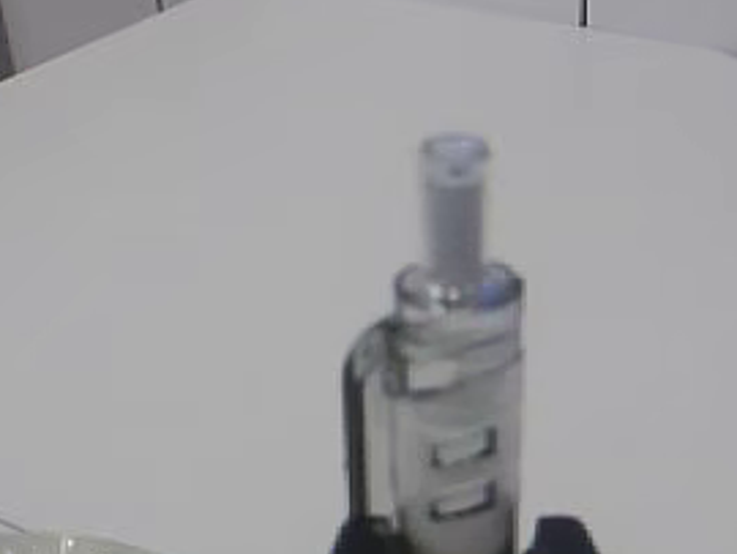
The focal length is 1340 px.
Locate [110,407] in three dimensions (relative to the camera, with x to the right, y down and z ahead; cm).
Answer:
(-11.0, 5.6, 58.6)

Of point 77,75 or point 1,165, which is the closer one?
point 1,165

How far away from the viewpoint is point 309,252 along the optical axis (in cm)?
69.7

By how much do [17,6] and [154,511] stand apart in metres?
0.874

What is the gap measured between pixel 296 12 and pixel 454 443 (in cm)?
94.9

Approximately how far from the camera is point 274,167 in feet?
2.588

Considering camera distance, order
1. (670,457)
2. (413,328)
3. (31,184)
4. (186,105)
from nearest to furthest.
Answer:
(413,328), (670,457), (31,184), (186,105)

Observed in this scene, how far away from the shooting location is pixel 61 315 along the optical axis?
2.157 ft

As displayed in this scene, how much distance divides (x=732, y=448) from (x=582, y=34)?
491 mm

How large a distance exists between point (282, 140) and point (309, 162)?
3.8 cm

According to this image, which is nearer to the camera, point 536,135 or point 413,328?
point 413,328

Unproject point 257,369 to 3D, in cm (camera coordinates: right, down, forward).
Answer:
(-4.9, 4.2, 60.4)

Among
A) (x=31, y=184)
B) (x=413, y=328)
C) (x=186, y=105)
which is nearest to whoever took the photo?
(x=413, y=328)

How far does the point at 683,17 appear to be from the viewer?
3.032ft

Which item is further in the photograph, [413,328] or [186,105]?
[186,105]

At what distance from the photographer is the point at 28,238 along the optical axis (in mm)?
727

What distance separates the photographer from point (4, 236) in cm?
73.2

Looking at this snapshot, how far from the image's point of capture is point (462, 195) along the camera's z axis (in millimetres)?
107

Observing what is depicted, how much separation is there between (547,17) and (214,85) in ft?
0.837

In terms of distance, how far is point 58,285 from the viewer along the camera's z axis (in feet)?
2.235

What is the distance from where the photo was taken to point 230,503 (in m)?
0.524

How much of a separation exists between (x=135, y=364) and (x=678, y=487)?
0.250 m

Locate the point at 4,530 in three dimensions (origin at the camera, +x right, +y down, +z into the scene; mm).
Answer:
(-137, 96, 520)
